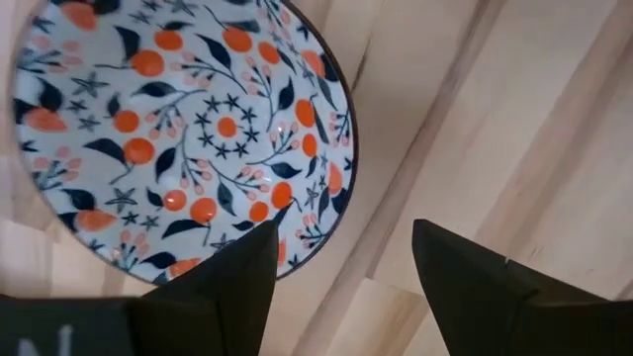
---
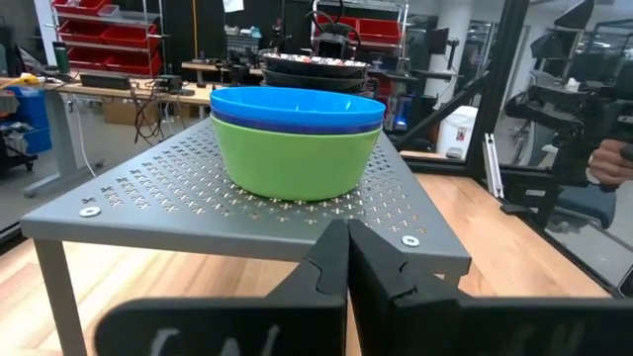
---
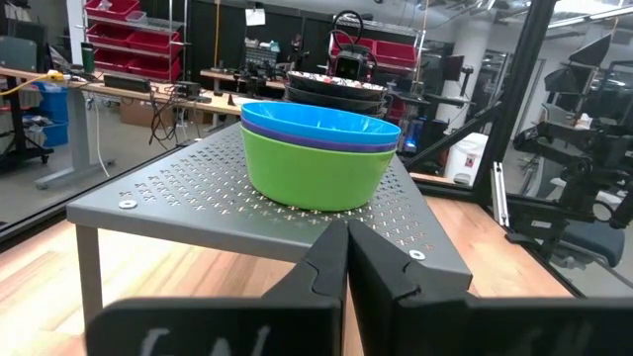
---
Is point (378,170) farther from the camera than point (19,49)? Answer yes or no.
No

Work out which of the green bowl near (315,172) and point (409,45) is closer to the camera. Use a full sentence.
In this photo, of the green bowl near (315,172) and point (409,45), the one closer to the camera is the green bowl near (315,172).

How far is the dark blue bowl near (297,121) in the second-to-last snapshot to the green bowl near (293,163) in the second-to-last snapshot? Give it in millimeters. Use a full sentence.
In the real scene, the dark blue bowl near (297,121) in the second-to-last snapshot and the green bowl near (293,163) in the second-to-last snapshot are separated by 25 millimeters, point to point.

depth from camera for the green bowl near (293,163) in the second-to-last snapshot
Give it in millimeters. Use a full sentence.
The estimated depth of the green bowl near (293,163) in the second-to-last snapshot from the camera is 182 millimeters.

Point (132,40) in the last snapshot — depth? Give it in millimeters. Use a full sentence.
Point (132,40) in the last snapshot is at a depth of 4670 millimeters.

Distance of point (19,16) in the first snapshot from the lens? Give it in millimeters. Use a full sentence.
Measured from the camera, point (19,16) in the first snapshot is 145 millimeters away.

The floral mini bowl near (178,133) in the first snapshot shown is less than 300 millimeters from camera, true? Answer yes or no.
Yes

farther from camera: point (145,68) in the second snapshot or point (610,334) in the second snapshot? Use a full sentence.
Looking at point (145,68) in the second snapshot and point (610,334) in the second snapshot, the one further back is point (145,68) in the second snapshot.

